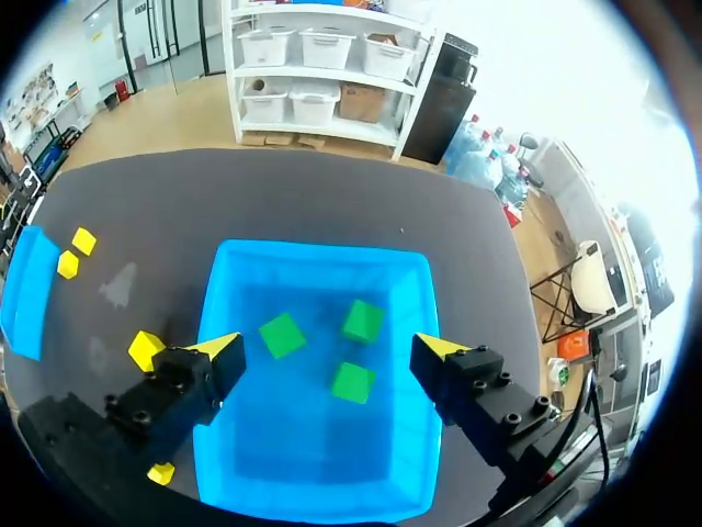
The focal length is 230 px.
- How far does the point at x=440, y=272 lie from the point of view of this shot, in millimetres? Spell it out.
- Two hundred fifty-nine millimetres
- How far does the point at x=317, y=83 lie from the point of view of this shot, in millimetres? Spell it out.
- One thousand one hundred eighty-one millimetres
- How far does the point at x=373, y=223 lie from the point of view of this shot, in millimetres? Spell it out.
- Two hundred eighty millimetres
- How far does the point at x=376, y=113 lie from the point of view of this shot, in millimetres? Spell it out.
- One thousand two hundred ninety-eight millimetres
